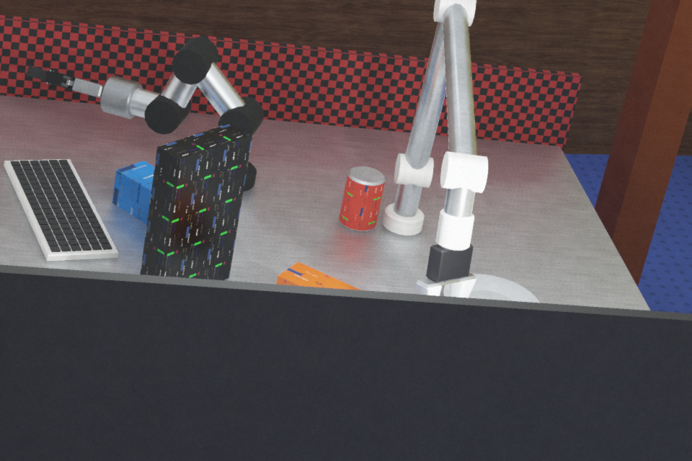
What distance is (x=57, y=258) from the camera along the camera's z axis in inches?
121.45

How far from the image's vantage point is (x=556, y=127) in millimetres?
3864

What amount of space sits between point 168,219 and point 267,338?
0.55 meters

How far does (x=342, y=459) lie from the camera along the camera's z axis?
2.58 metres

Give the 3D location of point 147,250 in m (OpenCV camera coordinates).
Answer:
(-0.343, 0.034, 2.993)

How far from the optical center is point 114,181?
3.28 metres

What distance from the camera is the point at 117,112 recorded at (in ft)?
11.17

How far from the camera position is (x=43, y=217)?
318.0cm

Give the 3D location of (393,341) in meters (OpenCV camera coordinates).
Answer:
(0.069, 0.160, 2.484)

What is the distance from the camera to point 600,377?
2572 mm

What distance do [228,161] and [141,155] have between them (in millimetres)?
562

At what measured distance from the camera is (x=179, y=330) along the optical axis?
7.940 ft

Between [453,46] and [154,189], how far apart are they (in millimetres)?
578

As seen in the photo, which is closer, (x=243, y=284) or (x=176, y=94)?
(x=243, y=284)

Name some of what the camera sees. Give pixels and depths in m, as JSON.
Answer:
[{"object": "box", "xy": [196, 204], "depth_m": 2.965}, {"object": "keyboard", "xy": [60, 210], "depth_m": 3.213}]

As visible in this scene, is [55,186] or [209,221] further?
[55,186]

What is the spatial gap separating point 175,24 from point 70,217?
226.4cm

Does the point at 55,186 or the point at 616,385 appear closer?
the point at 616,385
